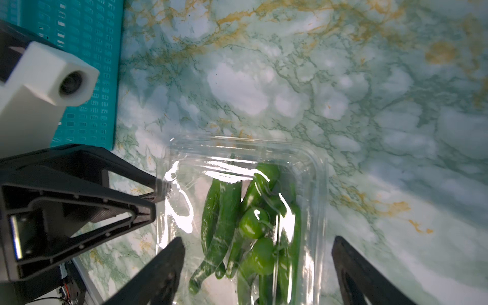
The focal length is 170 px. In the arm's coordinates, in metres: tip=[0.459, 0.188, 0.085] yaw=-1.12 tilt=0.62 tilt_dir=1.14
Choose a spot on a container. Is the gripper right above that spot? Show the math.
Container: pixel (275, 173)
Going straight down, the gripper lands at: (275, 219)
Gap right in the picture ≈ -0.002 m
Gap up in the picture ≈ 0.033 m
Picture right, in the arm's axes = (cos(yaw), sin(yaw)) = (cos(-1.12), sin(-1.12)) = (0.436, -0.900)
Picture up, in the arm's axes = (-sin(yaw), cos(yaw)) = (0.900, 0.436)
Move = gap right × picture right + gap up × picture up = -0.002 × (0.436, -0.900) + 0.033 × (0.900, 0.436) = (0.029, 0.016) m
Goal = tip + move = (0.459, 0.188) + (0.029, 0.016) = (0.488, 0.204) m
Length of the move = √(0.029² + 0.016²) = 0.033 m
Lined up (within 0.02 m)? 0.033 ≥ 0.02, so no
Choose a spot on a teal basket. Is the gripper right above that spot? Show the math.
Teal basket: pixel (80, 24)
Going straight down, the gripper lands at: (275, 219)
Gap right in the picture ≈ -0.269 m
Gap up in the picture ≈ 0.206 m
Picture right, in the arm's axes = (cos(yaw), sin(yaw)) = (cos(-1.12), sin(-1.12)) = (0.436, -0.900)
Picture up, in the arm's axes = (-sin(yaw), cos(yaw)) = (0.900, 0.436)
Move = gap right × picture right + gap up × picture up = -0.269 × (0.436, -0.900) + 0.206 × (0.900, 0.436) = (0.068, 0.332) m
Goal = tip + move = (0.459, 0.188) + (0.068, 0.332) = (0.527, 0.520) m
Length of the move = √(0.068² + 0.332²) = 0.339 m
Lined up (within 0.02 m)? 0.339 ≥ 0.02, so no
